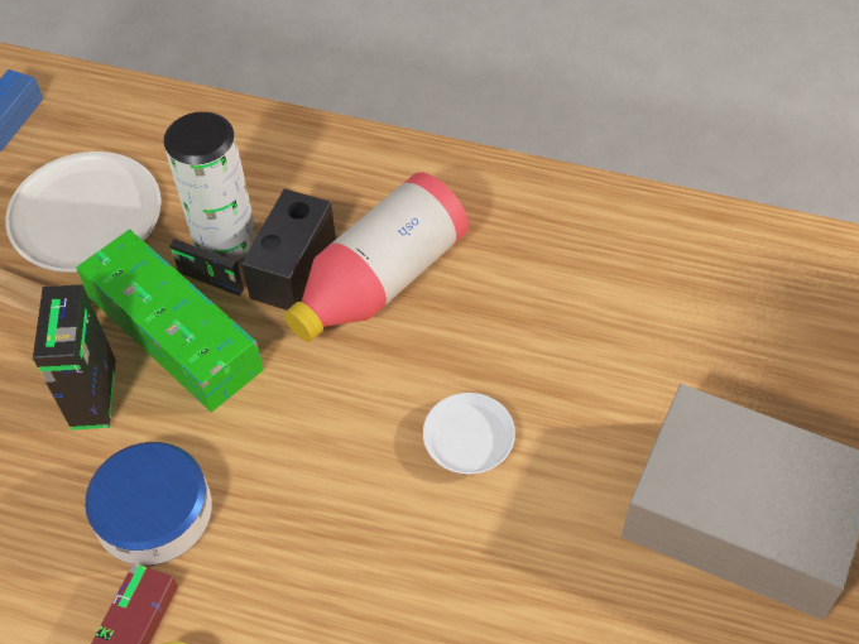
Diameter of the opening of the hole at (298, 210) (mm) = 18 mm
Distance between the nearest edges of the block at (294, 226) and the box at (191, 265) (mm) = 8 mm
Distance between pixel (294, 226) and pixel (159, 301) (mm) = 121 mm
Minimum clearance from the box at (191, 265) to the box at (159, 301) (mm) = 13 mm
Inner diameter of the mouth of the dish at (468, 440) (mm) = 67 mm
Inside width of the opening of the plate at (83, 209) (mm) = 124 mm
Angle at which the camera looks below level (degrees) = 56°
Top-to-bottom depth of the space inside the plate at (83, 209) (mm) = 7 mm
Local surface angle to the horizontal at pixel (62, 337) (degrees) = 0°
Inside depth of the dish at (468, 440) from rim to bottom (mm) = 9 mm
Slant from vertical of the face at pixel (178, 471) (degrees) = 90°
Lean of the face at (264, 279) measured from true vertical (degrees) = 0°
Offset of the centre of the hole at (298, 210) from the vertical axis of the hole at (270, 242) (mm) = 38 mm
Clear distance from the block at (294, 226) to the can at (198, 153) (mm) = 17 mm
